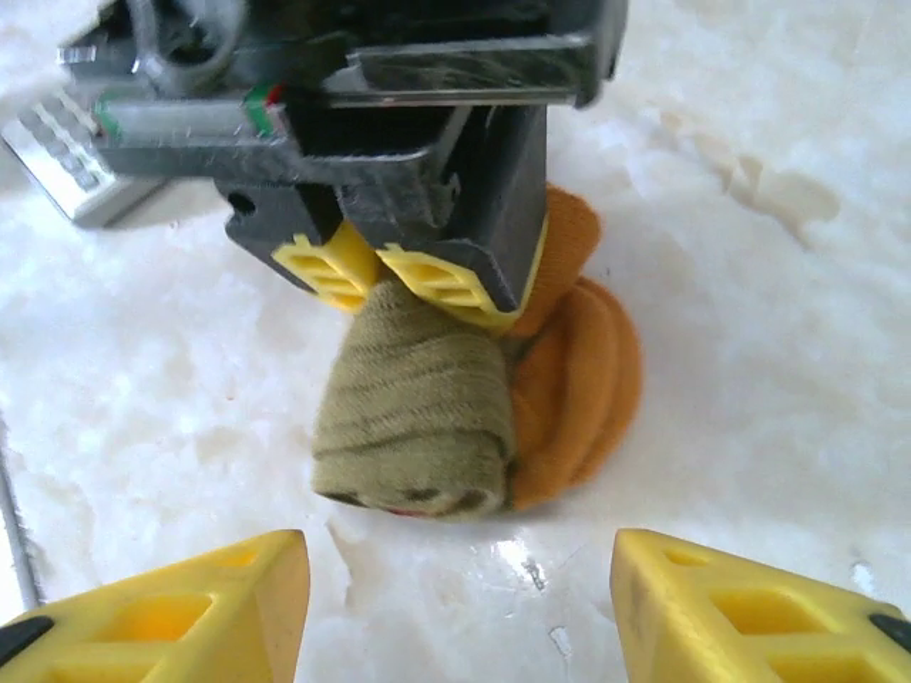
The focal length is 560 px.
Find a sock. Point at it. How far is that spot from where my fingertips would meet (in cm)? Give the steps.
Where the fingertips would meet: pixel (459, 559), depth: about 9.3 cm
Sock: pixel (416, 437), depth: about 13.3 cm
Forward = object depth - fingertip depth = 13.3 - 9.3 = 4.0 cm
Right of the fingertips: about -1.0 cm
Down from the fingertips: about -1.4 cm
Total distance = sqrt(forward^2 + right^2 + down^2) = sqrt(4.0^2 + (-1.0)^2 + (-1.4)^2) = 4.4 cm
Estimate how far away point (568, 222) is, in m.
0.160
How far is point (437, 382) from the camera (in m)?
0.134
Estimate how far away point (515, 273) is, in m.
0.127
